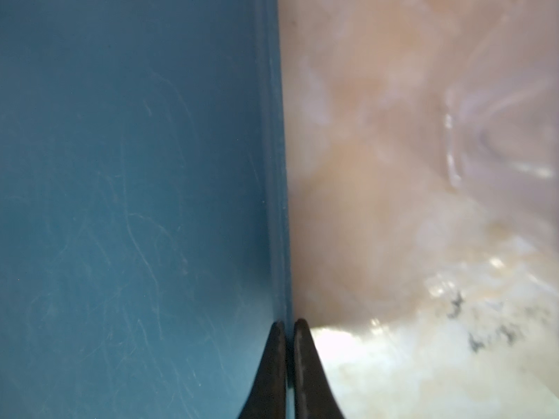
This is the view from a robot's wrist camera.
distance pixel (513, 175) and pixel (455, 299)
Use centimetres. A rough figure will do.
4 centimetres.
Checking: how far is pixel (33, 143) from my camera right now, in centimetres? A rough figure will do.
11 centimetres.
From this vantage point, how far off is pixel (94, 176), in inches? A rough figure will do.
4 inches.
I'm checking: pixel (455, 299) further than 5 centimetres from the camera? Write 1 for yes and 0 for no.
1
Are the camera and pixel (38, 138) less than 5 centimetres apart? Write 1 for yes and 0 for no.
0
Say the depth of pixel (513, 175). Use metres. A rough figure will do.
0.07 metres.
